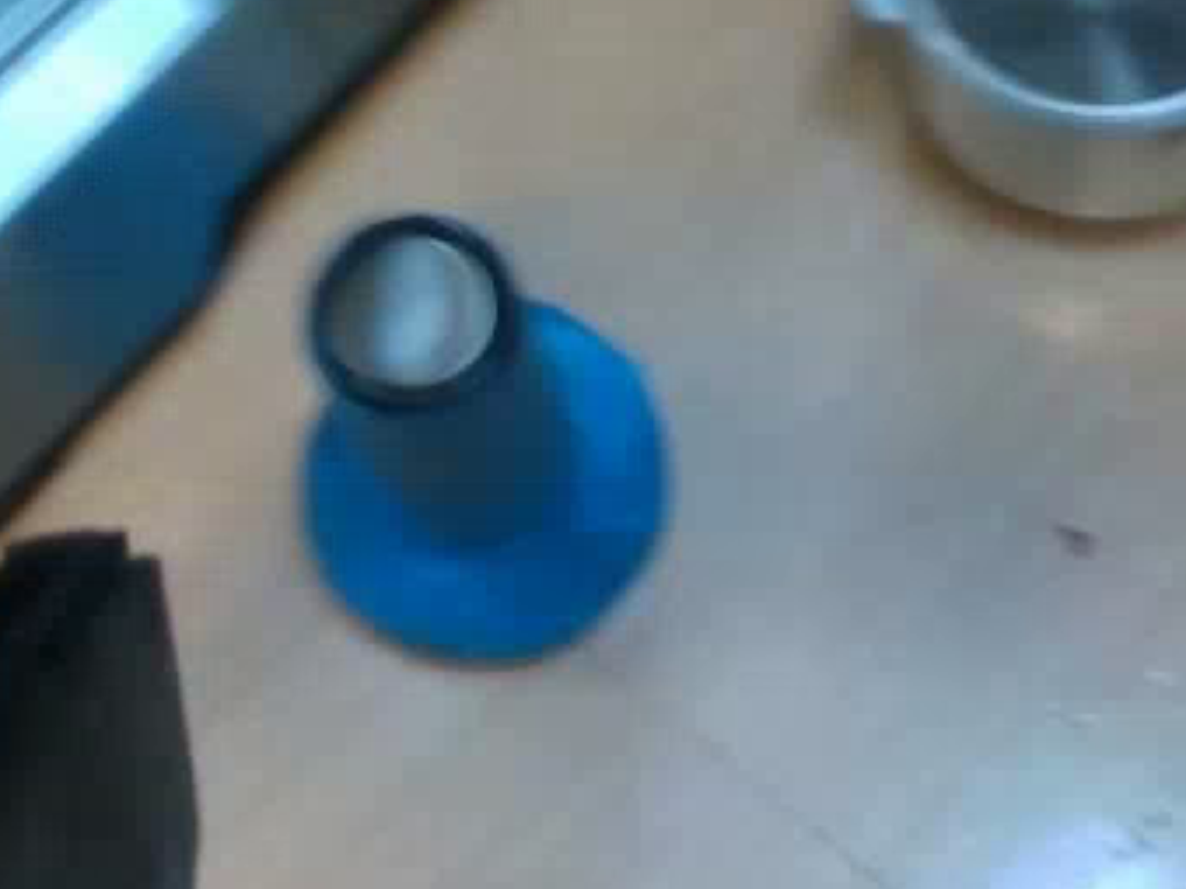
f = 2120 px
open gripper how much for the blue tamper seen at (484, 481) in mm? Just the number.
47
